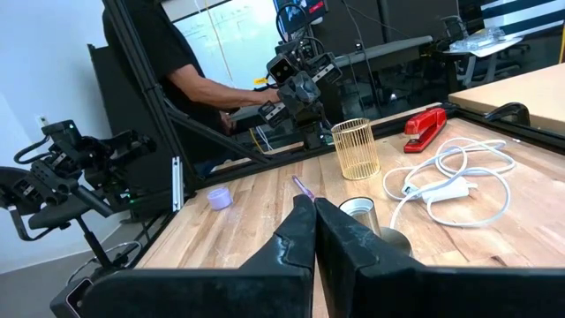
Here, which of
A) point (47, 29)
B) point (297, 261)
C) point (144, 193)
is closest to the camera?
point (297, 261)

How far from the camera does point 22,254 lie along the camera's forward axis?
8.472ft

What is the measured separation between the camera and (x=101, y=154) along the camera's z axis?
79.3cm

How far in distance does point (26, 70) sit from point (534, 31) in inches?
150.21

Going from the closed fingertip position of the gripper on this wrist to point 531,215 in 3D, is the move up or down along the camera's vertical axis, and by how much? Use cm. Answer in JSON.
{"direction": "down", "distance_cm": 4.6}

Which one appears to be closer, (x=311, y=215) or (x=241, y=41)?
(x=311, y=215)

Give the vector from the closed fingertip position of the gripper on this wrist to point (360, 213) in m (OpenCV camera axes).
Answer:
(0.067, 0.037, 0.195)

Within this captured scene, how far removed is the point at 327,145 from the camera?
2.521 feet

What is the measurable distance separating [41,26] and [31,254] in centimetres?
202.9

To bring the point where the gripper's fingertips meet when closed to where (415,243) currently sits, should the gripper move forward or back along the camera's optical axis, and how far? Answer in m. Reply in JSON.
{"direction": "forward", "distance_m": 0.241}

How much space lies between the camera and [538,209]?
1.113 feet

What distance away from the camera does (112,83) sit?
8.550 ft

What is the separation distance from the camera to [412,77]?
301.3cm

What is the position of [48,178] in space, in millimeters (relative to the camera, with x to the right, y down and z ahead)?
(-567, 43, 670)

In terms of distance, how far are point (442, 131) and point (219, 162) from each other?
66.3cm

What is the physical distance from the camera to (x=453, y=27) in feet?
9.330

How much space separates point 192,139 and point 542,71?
113.7cm

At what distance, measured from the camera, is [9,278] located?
2491 millimetres

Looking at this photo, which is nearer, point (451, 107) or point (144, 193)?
point (451, 107)

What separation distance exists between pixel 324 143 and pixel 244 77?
2473 millimetres

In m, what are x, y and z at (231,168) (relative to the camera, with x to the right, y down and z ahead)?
(-0.166, 0.022, 0.848)

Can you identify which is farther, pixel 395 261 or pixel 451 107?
pixel 451 107

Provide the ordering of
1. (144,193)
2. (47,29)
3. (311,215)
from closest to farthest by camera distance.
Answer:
(311,215) → (144,193) → (47,29)

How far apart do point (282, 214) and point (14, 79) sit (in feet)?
9.514

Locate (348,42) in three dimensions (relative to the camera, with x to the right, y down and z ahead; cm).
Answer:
(59.4, -116.1, 281.1)

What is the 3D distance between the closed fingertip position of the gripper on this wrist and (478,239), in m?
0.306

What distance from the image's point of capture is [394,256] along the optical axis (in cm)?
6.3
